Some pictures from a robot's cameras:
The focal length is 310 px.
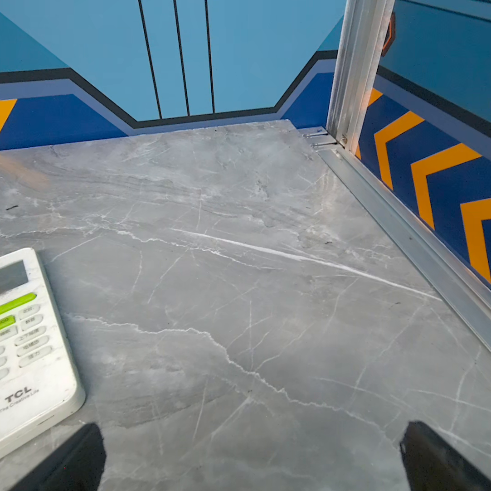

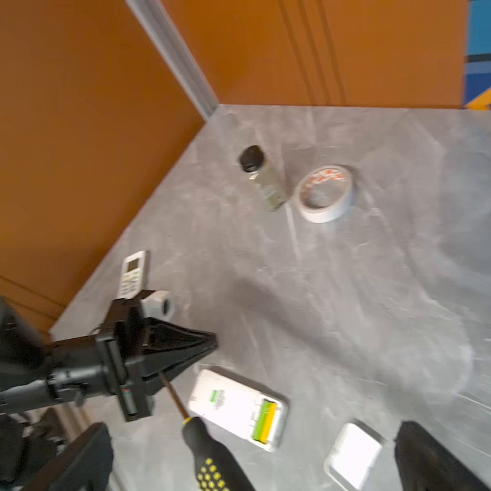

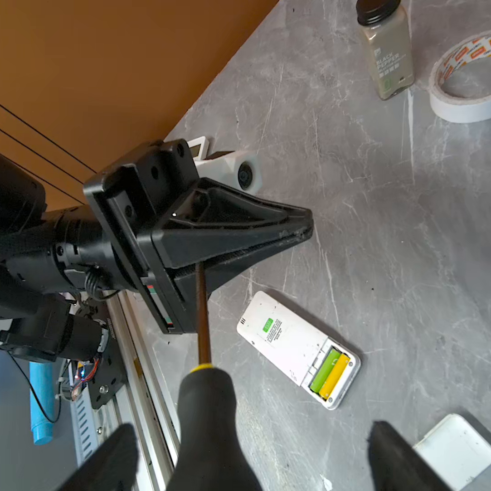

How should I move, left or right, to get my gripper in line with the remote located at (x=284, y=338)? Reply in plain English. Pretty sure it's right.
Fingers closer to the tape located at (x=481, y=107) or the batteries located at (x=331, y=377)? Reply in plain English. closer: the batteries
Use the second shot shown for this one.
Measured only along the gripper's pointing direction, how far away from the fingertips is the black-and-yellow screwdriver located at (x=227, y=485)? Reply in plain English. 5.0 cm in the pointing direction.
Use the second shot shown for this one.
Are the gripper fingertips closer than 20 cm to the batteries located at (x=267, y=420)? No.
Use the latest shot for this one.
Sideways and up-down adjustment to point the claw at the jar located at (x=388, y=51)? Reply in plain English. Just 15.6 cm to the right and 13.3 cm up.
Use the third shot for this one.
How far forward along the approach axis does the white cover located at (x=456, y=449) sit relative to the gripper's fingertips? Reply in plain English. Close to 8.6 cm.
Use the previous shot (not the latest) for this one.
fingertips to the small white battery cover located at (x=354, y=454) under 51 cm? Yes.
